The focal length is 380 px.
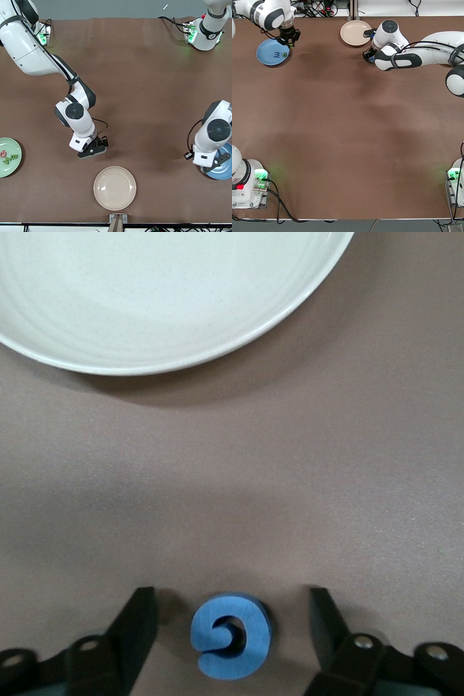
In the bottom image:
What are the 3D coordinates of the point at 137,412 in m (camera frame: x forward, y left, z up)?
(0.176, 0.043, 0.023)

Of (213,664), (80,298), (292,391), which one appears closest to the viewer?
(213,664)

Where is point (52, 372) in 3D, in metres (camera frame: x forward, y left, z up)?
(0.186, 0.086, 0.044)

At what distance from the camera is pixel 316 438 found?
0.162 meters

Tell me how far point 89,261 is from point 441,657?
0.728 feet

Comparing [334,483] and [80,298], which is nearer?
[334,483]

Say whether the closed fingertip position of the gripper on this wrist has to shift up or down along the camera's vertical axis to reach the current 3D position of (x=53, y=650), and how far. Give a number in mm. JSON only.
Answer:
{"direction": "down", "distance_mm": 19}

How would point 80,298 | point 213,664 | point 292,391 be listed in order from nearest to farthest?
1. point 213,664
2. point 292,391
3. point 80,298

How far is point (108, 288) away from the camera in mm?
187

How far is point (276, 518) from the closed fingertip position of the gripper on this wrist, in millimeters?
42

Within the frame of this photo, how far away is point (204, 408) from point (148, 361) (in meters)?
0.031

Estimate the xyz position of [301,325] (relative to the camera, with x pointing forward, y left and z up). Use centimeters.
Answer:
(17.2, -3.3, 6.4)

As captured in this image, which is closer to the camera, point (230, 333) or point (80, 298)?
point (230, 333)

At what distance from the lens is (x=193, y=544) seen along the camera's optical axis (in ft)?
0.533

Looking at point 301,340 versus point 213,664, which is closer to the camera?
point 213,664

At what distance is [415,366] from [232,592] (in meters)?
0.127

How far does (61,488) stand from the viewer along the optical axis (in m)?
0.175

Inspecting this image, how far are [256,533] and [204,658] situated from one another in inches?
2.10

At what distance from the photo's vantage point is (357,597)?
149 mm

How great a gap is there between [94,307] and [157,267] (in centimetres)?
3.6

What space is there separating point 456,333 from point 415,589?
0.375ft

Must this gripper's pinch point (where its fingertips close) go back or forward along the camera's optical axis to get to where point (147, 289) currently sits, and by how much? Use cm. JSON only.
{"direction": "forward", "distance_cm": 2.0}

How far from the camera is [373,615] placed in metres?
0.147

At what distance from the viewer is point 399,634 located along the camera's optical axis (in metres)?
0.144

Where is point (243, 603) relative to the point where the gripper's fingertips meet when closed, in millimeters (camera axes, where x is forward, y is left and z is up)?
(-15, -5, 5)

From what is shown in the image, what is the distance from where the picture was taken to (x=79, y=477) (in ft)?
0.573

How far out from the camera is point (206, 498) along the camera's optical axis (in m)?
0.165
